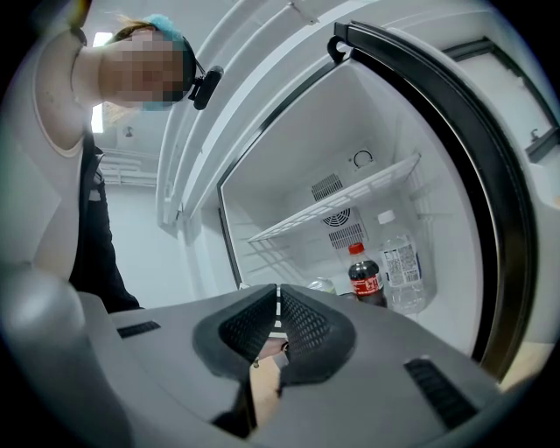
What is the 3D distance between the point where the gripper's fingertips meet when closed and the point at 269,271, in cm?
24.0

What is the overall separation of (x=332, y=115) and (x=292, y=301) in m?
0.283

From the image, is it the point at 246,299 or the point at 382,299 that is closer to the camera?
the point at 246,299

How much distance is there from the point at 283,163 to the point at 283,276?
299 mm

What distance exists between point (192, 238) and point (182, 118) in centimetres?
177.6

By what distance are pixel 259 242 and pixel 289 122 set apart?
0.917 ft

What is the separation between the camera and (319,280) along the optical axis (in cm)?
23.8

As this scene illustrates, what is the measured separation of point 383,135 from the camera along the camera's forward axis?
0.569 feet

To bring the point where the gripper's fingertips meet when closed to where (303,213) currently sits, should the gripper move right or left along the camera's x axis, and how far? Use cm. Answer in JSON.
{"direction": "right", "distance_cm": 4.3}

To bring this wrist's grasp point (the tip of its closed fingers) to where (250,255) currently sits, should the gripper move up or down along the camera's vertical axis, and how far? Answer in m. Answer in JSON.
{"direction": "down", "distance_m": 0.030}

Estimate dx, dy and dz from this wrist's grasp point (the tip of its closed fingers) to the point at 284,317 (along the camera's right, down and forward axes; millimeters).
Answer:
(10, 25, -14)

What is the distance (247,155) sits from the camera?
24.7cm

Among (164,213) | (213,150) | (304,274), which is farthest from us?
(164,213)

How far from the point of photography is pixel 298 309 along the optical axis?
0.078m

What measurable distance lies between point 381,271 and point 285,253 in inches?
10.17

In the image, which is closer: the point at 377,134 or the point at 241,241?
the point at 377,134

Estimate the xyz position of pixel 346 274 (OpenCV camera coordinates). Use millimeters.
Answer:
(177, 144, 320)

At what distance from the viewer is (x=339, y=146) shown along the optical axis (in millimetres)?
280

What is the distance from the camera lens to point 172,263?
1758mm

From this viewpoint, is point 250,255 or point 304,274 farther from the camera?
point 304,274

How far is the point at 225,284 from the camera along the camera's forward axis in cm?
145.0

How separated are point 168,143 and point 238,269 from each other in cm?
116.6

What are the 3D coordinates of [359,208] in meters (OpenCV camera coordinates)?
(0.191, -0.030, 0.296)

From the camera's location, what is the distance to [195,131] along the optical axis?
0.786m

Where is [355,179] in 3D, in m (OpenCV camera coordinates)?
(0.185, -0.103, 0.296)

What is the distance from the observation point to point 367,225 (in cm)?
28.7

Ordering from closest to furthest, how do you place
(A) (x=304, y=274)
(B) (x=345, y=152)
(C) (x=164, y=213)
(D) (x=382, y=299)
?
(D) (x=382, y=299)
(B) (x=345, y=152)
(A) (x=304, y=274)
(C) (x=164, y=213)
